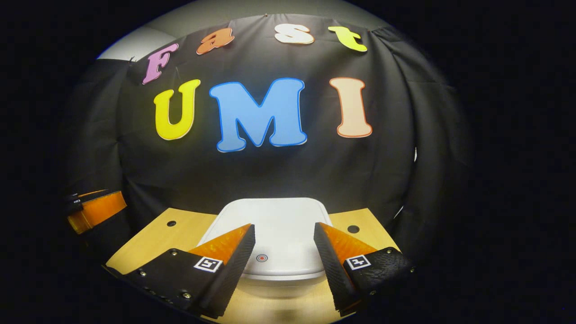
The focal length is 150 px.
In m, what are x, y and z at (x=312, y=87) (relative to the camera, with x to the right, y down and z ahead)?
(0.107, -0.336, 0.464)

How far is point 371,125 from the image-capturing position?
0.524 m

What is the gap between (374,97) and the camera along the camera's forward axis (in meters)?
0.486

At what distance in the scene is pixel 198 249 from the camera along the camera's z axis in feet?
0.266

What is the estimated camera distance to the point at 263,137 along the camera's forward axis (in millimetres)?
503

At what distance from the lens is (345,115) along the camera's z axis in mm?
505

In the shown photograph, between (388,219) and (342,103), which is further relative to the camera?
(388,219)

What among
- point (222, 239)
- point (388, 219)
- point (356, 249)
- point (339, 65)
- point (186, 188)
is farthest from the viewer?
point (388, 219)

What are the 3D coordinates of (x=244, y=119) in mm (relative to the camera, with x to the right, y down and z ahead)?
(-142, -183, 475)

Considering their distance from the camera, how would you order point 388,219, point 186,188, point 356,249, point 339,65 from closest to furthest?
point 356,249, point 339,65, point 186,188, point 388,219

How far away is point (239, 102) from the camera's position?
1.487ft

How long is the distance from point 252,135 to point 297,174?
0.242 metres

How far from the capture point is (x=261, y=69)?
16.83 inches

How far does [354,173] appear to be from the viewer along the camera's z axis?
58.8cm

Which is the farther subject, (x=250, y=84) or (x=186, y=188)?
(x=186, y=188)

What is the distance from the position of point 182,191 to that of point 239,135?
0.437 m

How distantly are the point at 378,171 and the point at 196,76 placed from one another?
3.156ft

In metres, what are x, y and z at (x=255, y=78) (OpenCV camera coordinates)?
(-0.109, -0.368, 0.436)

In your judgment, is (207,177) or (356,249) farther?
(207,177)

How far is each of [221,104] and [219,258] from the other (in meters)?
0.534

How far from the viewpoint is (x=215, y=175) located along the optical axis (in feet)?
1.786

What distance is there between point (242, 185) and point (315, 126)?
1.268ft

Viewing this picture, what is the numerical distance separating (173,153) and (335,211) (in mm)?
829
